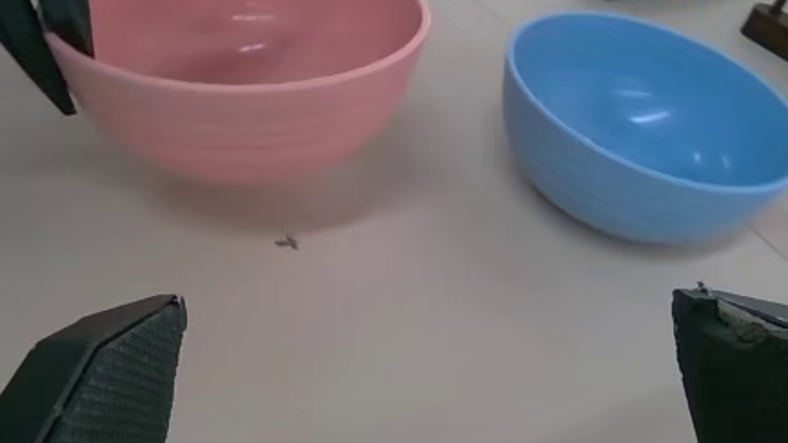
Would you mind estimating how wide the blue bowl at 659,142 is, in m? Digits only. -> 0.111
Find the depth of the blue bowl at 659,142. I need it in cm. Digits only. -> 35.6
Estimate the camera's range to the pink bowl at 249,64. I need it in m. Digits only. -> 0.334
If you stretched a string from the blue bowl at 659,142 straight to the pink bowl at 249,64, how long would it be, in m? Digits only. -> 0.205
